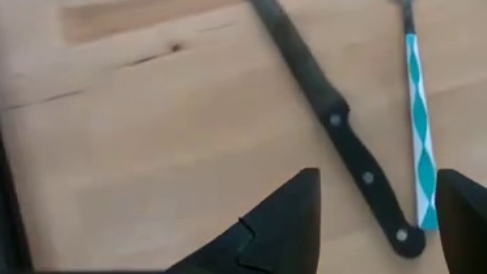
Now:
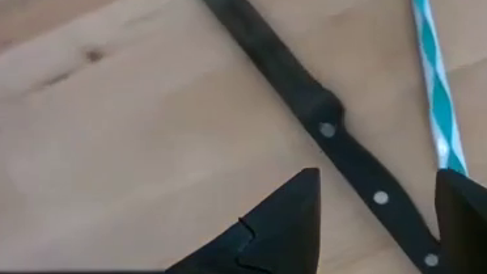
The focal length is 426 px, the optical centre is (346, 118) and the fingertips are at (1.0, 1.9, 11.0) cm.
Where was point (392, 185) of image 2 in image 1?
[377, 169]
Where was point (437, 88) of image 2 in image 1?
[418, 103]
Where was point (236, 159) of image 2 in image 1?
[262, 135]
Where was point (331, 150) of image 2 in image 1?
[335, 137]
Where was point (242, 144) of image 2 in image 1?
[269, 125]
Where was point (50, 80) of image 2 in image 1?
[138, 60]
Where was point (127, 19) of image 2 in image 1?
[207, 25]
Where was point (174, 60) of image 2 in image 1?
[233, 58]
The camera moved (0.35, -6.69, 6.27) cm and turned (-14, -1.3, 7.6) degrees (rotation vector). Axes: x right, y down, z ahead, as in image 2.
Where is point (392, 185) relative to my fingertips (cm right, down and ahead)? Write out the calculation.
Same point in image 1: (377, 169)
Lens distortion: small
Corrected for the turn = (377, 169) rotated by (14, 1.3, -7.6) degrees = (386, 59)
Parallax in y = 59 - 185 = -126 px
Pixels from centre = 59 - 118 = -59 px
Depth = (focal length * move down - pixels from centre * move ahead) / parallax = (426 * (-6.69) - (-59) * 6.27) / (-126) = (-2849.94 - (-369.93)) / (-126) = -2480.01 / (-126) = 19.7 cm
Right of the camera = (x - centre x) * depth / focal length = (392 - 346) * 19.7 / 426 = 2.1 cm
Down from the camera = (y - centre y) * depth / focal length = (185 - 118) * 19.7 / 426 = 3.1 cm
From the fingertips = (right, down, depth) - fingertips = (2.1, 3.1, 19.7) - (1.0, 1.9, 11.0) = (1.1, 1.2, 8.7) cm
Would closing now pinch that exact spot? no
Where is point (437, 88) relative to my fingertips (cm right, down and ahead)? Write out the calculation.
Same point in image 1: (418, 103)
Lens distortion: small
Corrected for the turn = (418, 103) rotated by (14, 1.3, -7.6) degrees = (421, -15)
Parallax in y = -15 - 88 = -103 px
Pixels from centre = -15 - 118 = -133 px
Depth = (focal length * move down - pixels from centre * move ahead) / parallax = (426 * (-6.69) - (-133) * 6.27) / (-103) = (-2849.94 - (-833.91)) / (-103) = -2016.03 / (-103) = 19.6 cm
Right of the camera = (x - centre x) * depth / focal length = (437 - 346) * 19.6 / 426 = 4.2 cm
Down from the camera = (y - centre y) * depth / focal length = (88 - 118) * 19.6 / 426 = -1.4 cm
From the fingertips = (right, down, depth) - fingertips = (4.2, -1.4, 19.6) - (1.0, 1.9, 11.0) = (3.2, -3.3, 8.6) cm
Would closing now pinch that exact spot? no
